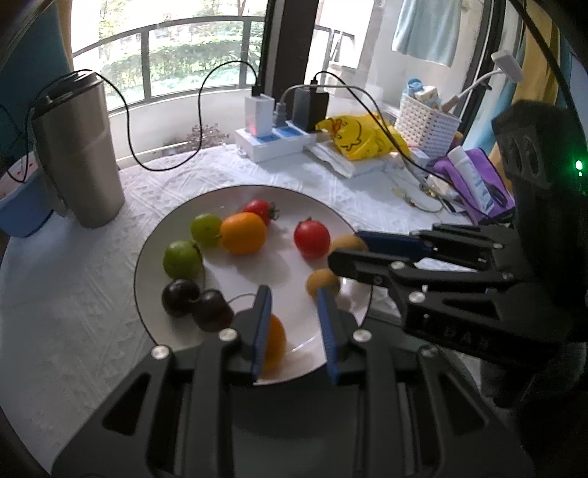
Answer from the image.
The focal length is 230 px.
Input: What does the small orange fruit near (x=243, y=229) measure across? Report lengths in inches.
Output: 1.4 inches.
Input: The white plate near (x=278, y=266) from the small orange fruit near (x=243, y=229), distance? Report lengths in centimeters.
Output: 4.2 centimeters.
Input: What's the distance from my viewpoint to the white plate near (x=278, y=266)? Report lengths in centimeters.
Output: 18.4 centimeters.
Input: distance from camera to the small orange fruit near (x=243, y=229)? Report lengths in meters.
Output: 0.168 meters.
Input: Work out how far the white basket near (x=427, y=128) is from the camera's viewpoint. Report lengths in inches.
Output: 12.1 inches.
